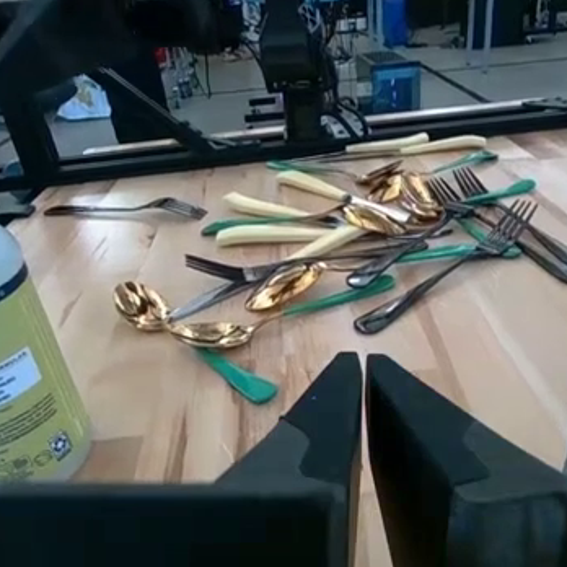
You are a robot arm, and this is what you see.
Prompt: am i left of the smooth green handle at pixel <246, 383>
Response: no

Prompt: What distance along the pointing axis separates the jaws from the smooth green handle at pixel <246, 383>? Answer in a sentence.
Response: Projected onto the approach axis, the distance from the fingertips to the smooth green handle at pixel <246, 383> comes to 7.4in.

